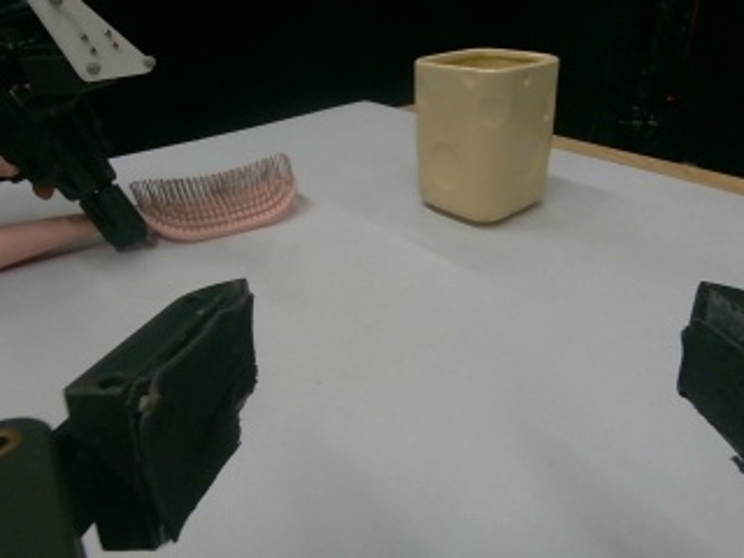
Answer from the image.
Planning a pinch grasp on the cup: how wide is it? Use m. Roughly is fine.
That'd be about 0.10 m.
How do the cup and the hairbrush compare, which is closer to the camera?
Going with the cup.
